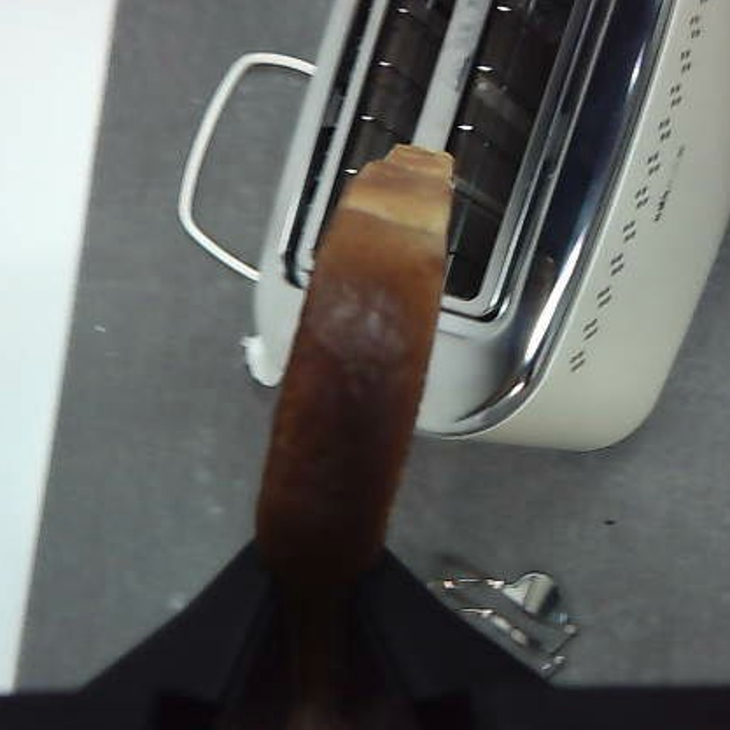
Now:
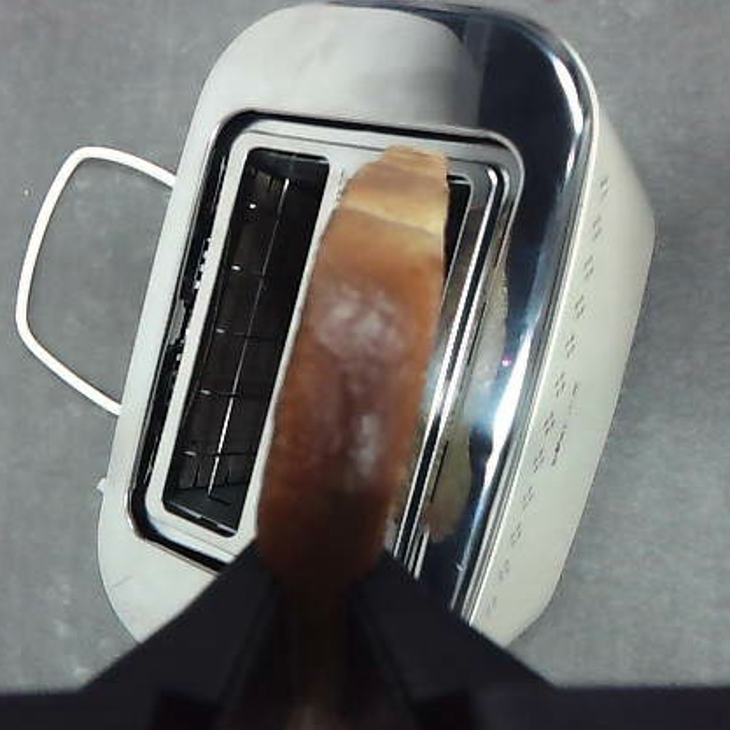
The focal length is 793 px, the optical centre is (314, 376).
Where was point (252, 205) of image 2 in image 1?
[402, 10]
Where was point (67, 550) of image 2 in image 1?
[211, 406]
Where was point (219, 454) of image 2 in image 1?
hidden
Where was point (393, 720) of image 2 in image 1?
on the gripper
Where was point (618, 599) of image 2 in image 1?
[721, 414]
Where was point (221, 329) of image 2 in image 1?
[367, 117]
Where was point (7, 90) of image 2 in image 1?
[186, 15]
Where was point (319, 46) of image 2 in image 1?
out of view
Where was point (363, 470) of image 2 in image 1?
moved
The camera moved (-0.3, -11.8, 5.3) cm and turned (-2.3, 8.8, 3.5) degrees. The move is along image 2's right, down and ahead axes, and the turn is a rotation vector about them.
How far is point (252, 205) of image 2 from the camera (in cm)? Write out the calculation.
In image 1: (402, 10)
Lens distortion: small
Corrected for the turn = (402, 10) rotated by (2.3, -8.8, -3.5) degrees = (257, -29)
Shift in y = -29 - 205 = -234 px
Pixels from centre = -29 - 376 = -405 px
Depth = (focal length * move down - pixels from centre * move ahead) / shift = (793 * (-11.8) - (-405) * 5.3) / (-234) = (-9357.4 - (-2146.5)) / (-234) = -7210.9 / (-234) = 30.8 cm
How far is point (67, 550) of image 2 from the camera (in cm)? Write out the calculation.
In image 1: (211, 406)
Lens distortion: small
Corrected for the turn = (211, 406) rotated by (2.3, -8.8, -3.5) degrees = (85, 385)
Shift in y = 385 - 550 = -165 px
Pixels from centre = 385 - 376 = 9 px
Depth = (focal length * move down - pixels from centre * move ahead) / shift = (793 * (-11.8) - 9 * 5.3) / (-165) = (-9357.4 - 47.7) / (-165) = -9405.1 / (-165) = 57.0 cm
